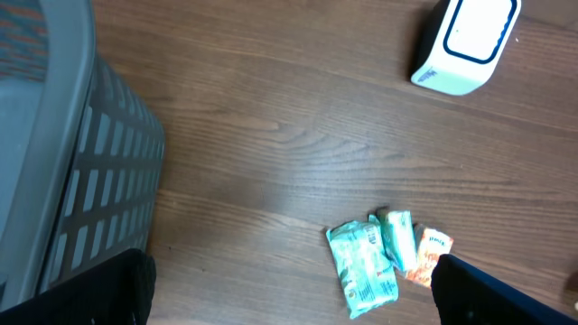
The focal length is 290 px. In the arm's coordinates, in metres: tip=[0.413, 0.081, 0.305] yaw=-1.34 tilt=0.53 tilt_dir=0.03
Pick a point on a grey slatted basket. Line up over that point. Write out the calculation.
Grey slatted basket: pixel (81, 165)
Where the gripper would land: (263, 201)
Gap right in the image: about -0.109 m
Gap up in the image: about 0.035 m
Image right, in the arm's axes = (cos(yaw), sin(yaw)) = (cos(-1.34), sin(-1.34)) = (0.229, -0.973)
Image up, in the arm's axes = (-sin(yaw), cos(yaw)) = (0.973, 0.229)
Move = gap right * image right + gap up * image up = -0.109 * (0.229, -0.973) + 0.035 * (0.973, 0.229) = (0.009, 0.114) m
Goal = tip + move = (0.413, 0.081) + (0.009, 0.114) = (0.422, 0.195) m
Length of the move = sqrt(0.009^2 + 0.114^2) = 0.114 m
Lined up before moving (within 0.02 m)? 0.114 >= 0.02, so no
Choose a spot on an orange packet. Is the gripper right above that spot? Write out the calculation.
Orange packet: pixel (434, 243)
Where the gripper would land: (263, 201)
Gap right in the image: about 0.231 m
Gap up in the image: about -0.054 m
Image right, in the arm's axes = (cos(yaw), sin(yaw)) = (cos(-1.34), sin(-1.34)) = (0.229, -0.973)
Image up, in the arm's axes = (-sin(yaw), cos(yaw)) = (0.973, 0.229)
Move = gap right * image right + gap up * image up = 0.231 * (0.229, -0.973) + (-0.054) * (0.973, 0.229) = (0.000, -0.237) m
Goal = tip + move = (0.413, 0.081) + (0.000, -0.237) = (0.413, -0.156) m
Length of the move = sqrt(0.000^2 + (-0.237)^2) = 0.237 m
Lined up (within 0.02 m)? 0.237 >= 0.02, so no
